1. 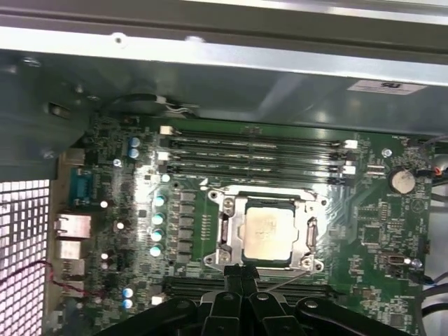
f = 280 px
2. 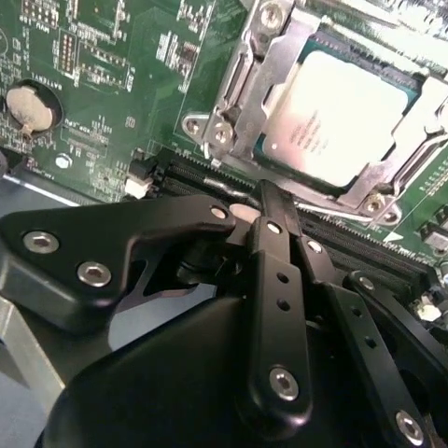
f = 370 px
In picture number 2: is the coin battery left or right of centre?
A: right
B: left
B
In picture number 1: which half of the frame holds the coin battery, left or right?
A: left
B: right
B
